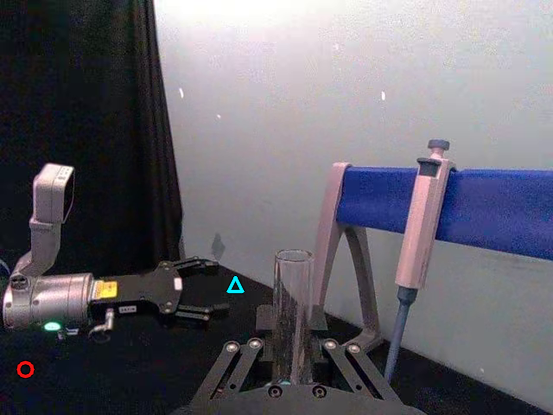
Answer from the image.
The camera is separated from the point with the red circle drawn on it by 47 cm.
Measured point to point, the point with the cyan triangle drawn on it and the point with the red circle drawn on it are 39 cm apart.
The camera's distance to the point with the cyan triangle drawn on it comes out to 76 cm.
